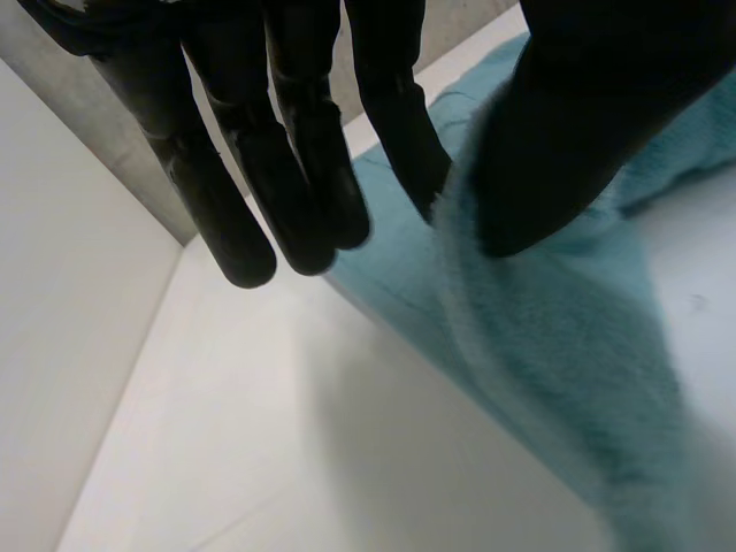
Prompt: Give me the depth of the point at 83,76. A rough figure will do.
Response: Maybe 0.56 meters.

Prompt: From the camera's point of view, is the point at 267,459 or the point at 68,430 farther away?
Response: I think the point at 68,430.

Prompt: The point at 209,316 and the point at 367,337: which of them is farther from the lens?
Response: The point at 209,316 is farther.

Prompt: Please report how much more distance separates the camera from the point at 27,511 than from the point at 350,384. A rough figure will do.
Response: That's about 0.04 meters.

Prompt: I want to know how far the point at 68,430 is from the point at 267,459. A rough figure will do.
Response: Close to 0.18 meters.

